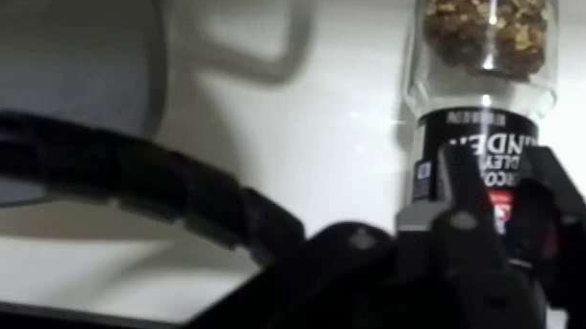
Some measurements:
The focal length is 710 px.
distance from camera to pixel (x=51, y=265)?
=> 24.7 cm
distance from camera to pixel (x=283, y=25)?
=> 22.8 cm
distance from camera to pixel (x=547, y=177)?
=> 15.2 cm
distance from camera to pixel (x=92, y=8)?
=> 14.7 cm
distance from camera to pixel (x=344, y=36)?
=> 22.8 cm
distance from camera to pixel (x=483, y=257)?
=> 11.6 cm
